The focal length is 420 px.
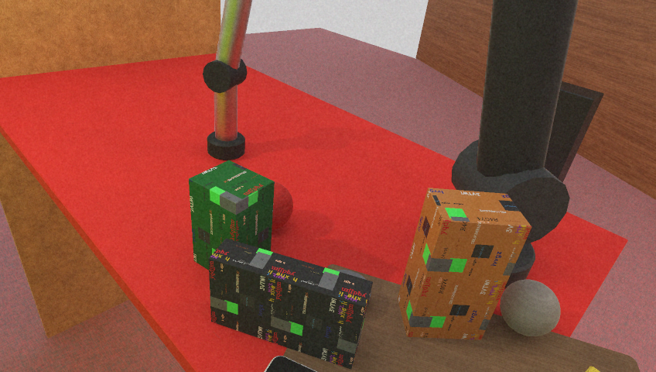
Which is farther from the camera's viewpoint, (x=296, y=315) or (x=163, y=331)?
(x=163, y=331)

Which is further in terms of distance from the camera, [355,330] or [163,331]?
[163,331]

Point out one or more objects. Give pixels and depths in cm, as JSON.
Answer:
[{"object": "box", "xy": [230, 209], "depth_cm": 48.0}, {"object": "ball", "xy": [530, 308], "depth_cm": 48.8}]

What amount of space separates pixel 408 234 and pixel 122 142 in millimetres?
574

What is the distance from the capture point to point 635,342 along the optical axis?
172.9cm

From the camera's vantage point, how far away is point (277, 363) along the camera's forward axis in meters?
0.44

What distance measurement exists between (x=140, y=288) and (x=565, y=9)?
1.848 feet

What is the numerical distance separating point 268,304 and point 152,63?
1.06 meters

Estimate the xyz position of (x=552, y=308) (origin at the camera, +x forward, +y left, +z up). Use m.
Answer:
(0.487, -0.258, -0.140)

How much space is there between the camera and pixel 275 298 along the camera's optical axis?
0.43m

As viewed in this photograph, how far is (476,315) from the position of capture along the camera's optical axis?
1.590 ft

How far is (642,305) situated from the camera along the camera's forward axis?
6.304 feet

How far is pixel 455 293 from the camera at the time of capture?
18.28 inches

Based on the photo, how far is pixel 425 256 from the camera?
45.6 centimetres

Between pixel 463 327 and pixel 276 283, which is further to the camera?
pixel 463 327

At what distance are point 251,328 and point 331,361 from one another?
0.309ft

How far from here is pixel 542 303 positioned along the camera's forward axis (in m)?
0.49

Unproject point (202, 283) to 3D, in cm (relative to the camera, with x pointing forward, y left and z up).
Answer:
(53.7, 15.9, -12.3)
